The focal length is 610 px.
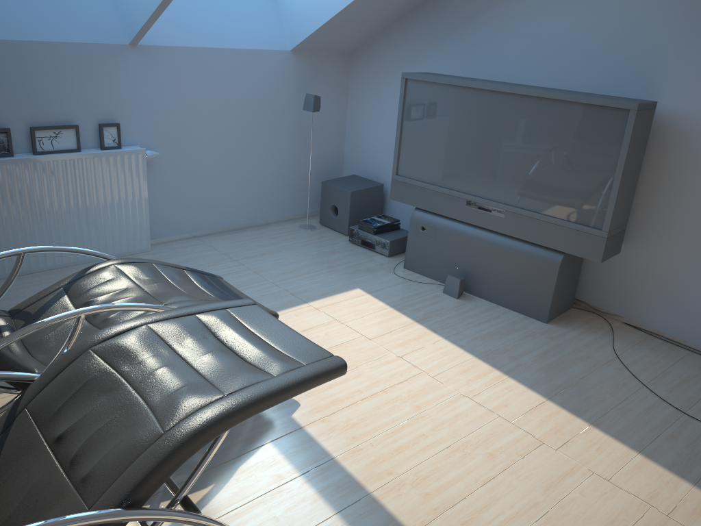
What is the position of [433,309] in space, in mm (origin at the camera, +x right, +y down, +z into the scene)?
(559, 311, 4083)

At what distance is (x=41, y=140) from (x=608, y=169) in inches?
141

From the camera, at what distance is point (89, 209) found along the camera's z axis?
14.1 feet

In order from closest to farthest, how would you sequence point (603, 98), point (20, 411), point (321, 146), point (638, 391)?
point (20, 411), point (638, 391), point (603, 98), point (321, 146)

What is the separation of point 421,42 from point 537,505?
12.2ft

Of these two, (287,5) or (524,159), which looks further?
(287,5)

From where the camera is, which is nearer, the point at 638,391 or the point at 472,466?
the point at 472,466

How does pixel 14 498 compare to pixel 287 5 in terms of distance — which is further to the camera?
pixel 287 5

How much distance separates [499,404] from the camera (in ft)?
10.1

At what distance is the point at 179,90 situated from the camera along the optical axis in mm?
4577

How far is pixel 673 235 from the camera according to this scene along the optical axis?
3741 millimetres

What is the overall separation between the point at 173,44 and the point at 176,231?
1.44 meters

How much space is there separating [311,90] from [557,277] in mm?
2771

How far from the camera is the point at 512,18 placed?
4.27 m

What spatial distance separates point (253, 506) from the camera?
91.3 inches

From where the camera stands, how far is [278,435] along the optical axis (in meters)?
2.72

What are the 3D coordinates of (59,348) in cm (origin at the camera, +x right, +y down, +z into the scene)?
(-121, 35, 251)

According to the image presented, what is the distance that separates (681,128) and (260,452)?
3.01 meters

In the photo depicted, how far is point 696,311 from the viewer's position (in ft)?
12.2

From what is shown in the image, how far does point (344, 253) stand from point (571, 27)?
2.32 metres

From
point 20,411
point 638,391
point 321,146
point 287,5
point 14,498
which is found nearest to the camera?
point 14,498

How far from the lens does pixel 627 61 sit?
3749 mm

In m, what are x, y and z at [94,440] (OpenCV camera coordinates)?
(-0.73, 0.51, 1.74)
